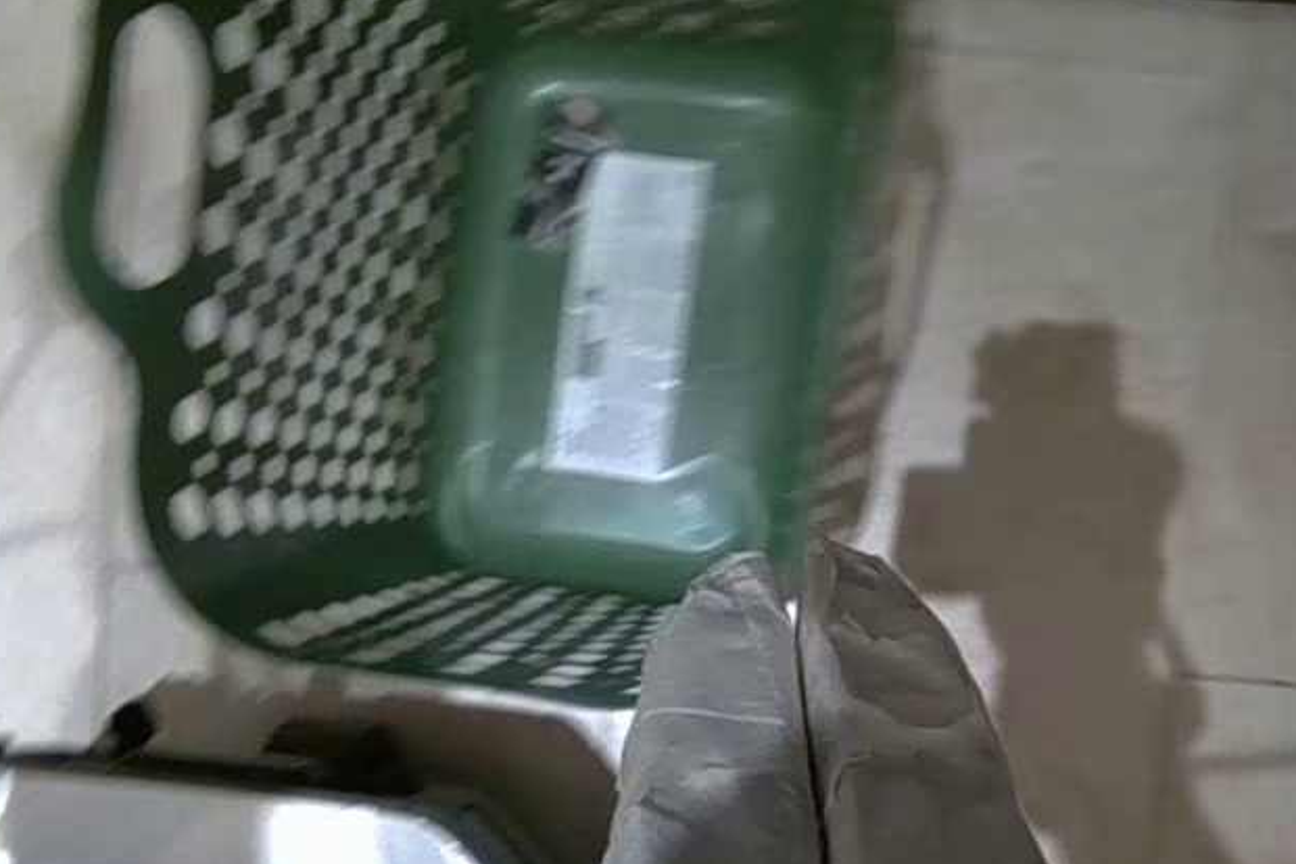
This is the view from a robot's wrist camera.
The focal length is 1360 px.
[INFO] breadth of the white sticker seen at (650, 188): 7.5 centimetres
[INFO] Euclidean distance the white sticker seen at (650, 188) to the laundry basket seen at (483, 341): 13.4 centimetres
[INFO] the laundry basket seen at (483, 341) depth: 81.3 centimetres
